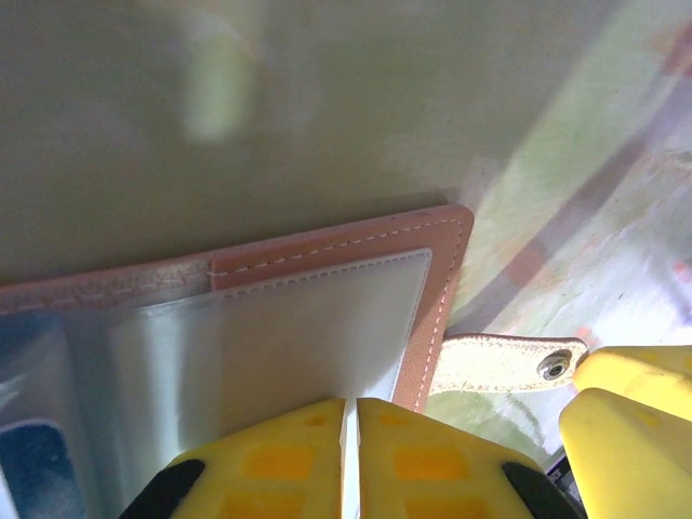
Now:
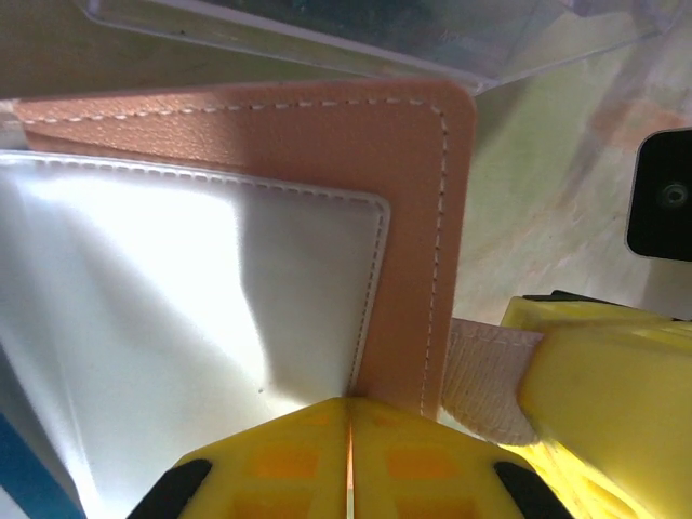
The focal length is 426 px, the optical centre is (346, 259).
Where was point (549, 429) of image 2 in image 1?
moved
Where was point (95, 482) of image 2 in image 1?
out of view
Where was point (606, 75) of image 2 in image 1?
out of view
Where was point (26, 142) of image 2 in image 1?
moved
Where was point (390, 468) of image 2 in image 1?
on the gripper
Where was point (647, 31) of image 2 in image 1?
out of view
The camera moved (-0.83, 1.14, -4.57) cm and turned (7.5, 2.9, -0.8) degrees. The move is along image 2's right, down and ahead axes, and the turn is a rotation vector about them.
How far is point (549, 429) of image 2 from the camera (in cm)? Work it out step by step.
Match in image 1: it moved, so can't triangulate
Depth ~ 7.4 cm
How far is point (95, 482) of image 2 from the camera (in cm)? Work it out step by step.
Match in image 1: out of view, so can't triangulate
Depth ~ 9.1 cm
